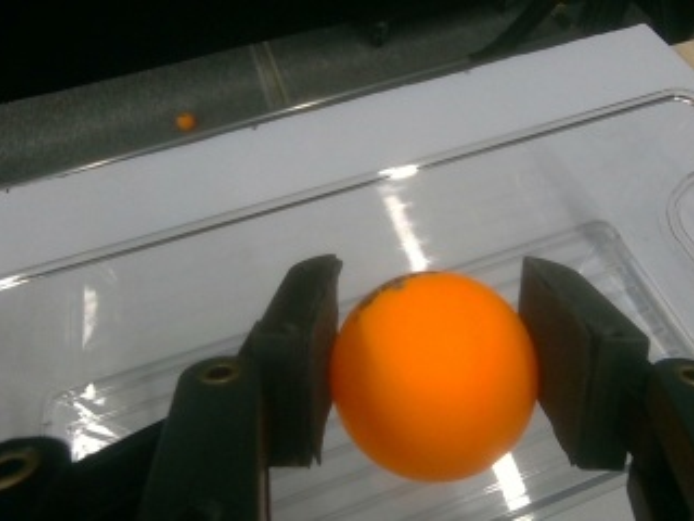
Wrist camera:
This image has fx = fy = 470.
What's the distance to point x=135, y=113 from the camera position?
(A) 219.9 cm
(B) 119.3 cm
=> (B)
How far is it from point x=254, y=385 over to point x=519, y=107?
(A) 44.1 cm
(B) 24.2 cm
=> (B)
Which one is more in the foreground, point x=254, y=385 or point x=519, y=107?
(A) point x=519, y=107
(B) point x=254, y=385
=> (B)
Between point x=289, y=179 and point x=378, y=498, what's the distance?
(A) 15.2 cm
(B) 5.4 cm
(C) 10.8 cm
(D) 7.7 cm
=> (A)
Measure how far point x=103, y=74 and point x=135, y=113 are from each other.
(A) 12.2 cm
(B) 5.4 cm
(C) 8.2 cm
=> (A)
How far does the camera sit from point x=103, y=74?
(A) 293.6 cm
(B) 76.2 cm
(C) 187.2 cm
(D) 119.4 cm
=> (D)
